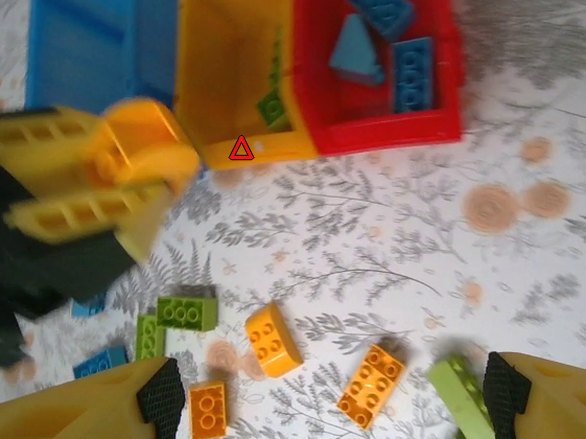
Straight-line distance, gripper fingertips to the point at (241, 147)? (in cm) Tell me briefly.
The gap is 31.0 cm.
